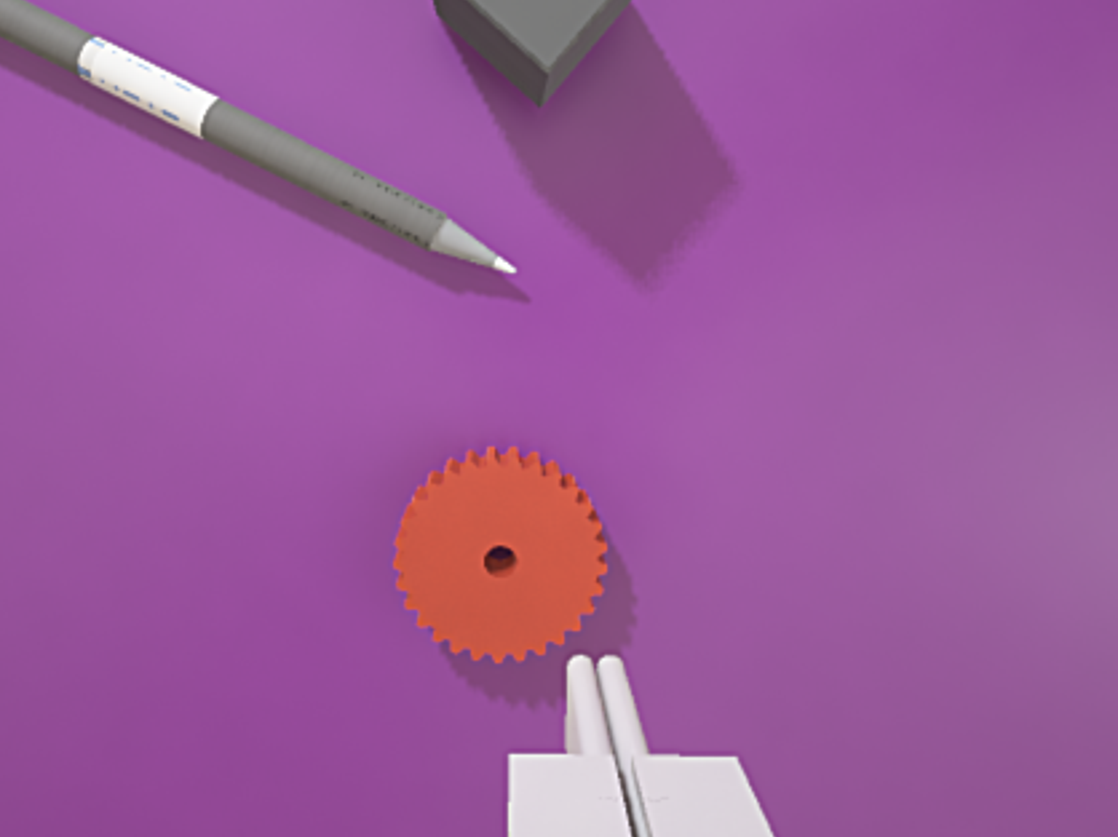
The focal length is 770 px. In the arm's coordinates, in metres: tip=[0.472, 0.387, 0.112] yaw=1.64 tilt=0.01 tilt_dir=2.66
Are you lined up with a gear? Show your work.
Gear: at (501, 586)
Where the gripper would land: (575, 621)
Gap right in the image ≈ -0.017 m
Gap up in the image ≈ 0.012 m
Image right, in the arm's axes = (cos(yaw), sin(yaw)) = (cos(1.64), sin(1.64)) = (-0.069, 0.998)
Image up, in the arm's axes = (-sin(yaw), cos(yaw)) = (-0.998, -0.069)
Move = gap right * image right + gap up * image up = -0.017 * (-0.069, 0.998) + 0.012 * (-0.998, -0.069) = (-0.011, -0.018) m
Target = tip + move = (0.472, 0.387) + (-0.011, -0.018) = (0.461, 0.369) m
Distance to move = sqrt((-0.011)^2 + (-0.018)^2) = 0.021 m
Lined up (within 0.02 m)? 0.021 >= 0.02, so no
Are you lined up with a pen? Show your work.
Pen: at (172, 100)
Where the gripper would land: (575, 621)
Gap right in the image ≈ -0.085 m
Gap up in the image ≈ 0.113 m
Image right, in the arm's axes = (cos(yaw), sin(yaw)) = (cos(1.64), sin(1.64)) = (-0.069, 0.998)
Image up, in the arm's axes = (-sin(yaw), cos(yaw)) = (-0.998, -0.069)
Move = gap right * image right + gap up * image up = -0.085 * (-0.069, 0.998) + 0.113 * (-0.998, -0.069) = (-0.107, -0.093) m
Target = tip + move = (0.472, 0.387) + (-0.107, -0.093) = (0.365, 0.294) m
Distance to move = sqrt((-0.107)^2 + (-0.093)^2) = 0.142 m
Lined up (within 0.02 m)? 0.142 >= 0.02, so no
